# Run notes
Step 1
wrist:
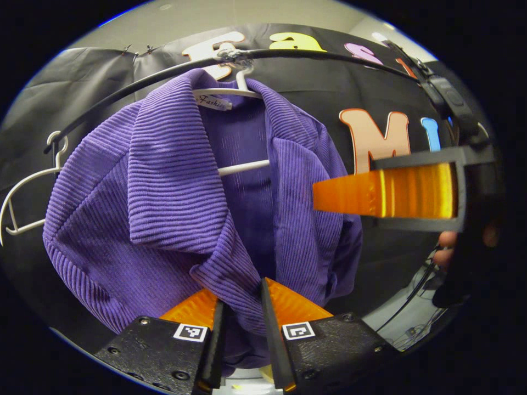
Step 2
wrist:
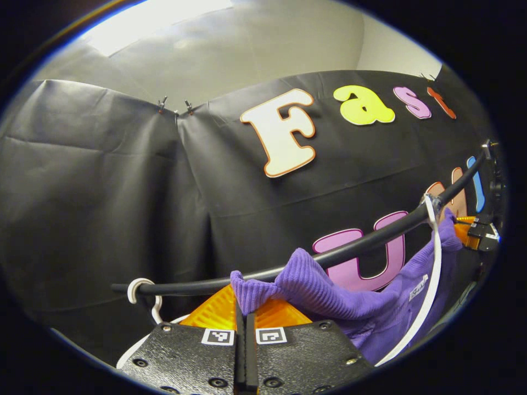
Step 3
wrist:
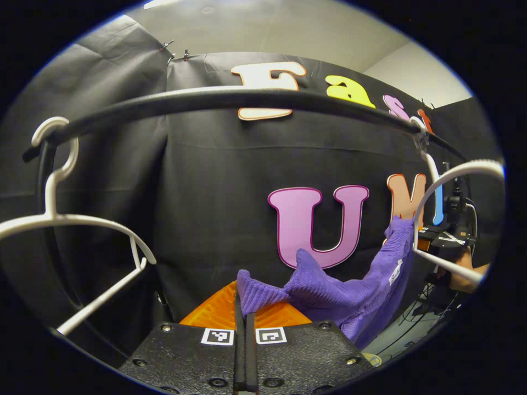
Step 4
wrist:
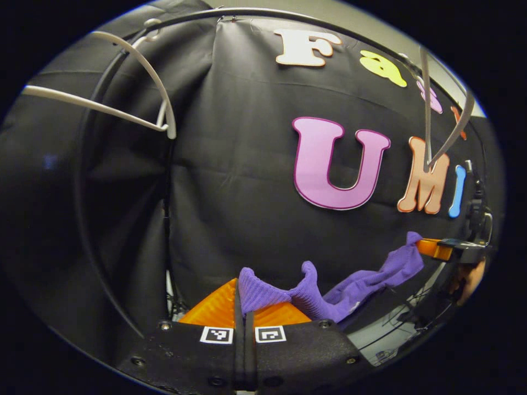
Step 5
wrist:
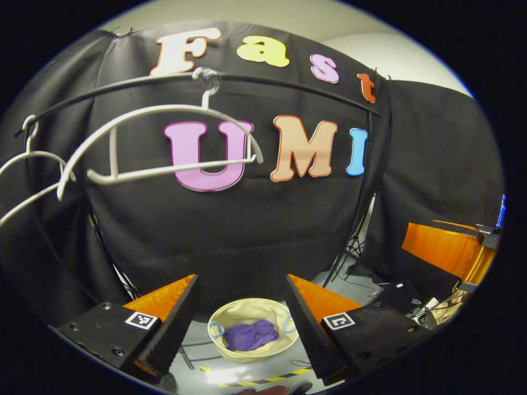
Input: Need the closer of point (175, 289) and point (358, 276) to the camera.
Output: point (175, 289)
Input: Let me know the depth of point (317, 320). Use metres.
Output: 0.075
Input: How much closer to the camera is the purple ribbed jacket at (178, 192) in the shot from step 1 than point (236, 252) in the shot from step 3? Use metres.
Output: 0.330
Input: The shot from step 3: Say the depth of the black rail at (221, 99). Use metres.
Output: 0.087
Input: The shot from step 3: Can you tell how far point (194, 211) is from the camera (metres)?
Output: 0.404
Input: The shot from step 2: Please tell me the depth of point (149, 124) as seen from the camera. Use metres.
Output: 0.477
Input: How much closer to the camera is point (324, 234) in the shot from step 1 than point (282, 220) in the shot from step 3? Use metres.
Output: 0.281
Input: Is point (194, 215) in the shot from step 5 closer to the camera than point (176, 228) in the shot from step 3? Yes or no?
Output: No.
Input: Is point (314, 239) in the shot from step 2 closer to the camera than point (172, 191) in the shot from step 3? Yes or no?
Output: No.
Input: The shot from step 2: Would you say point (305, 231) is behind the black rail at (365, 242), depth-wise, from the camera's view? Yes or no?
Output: Yes.
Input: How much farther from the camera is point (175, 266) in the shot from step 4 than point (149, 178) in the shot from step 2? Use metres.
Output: 0.091
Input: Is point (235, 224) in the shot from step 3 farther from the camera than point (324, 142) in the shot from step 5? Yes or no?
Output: No.
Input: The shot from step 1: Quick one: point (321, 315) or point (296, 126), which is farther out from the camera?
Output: point (296, 126)
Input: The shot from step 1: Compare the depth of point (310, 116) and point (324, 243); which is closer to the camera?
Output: point (324, 243)
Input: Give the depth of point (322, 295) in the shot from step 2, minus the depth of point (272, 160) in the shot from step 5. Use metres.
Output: -0.548
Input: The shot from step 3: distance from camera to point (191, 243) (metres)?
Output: 0.391
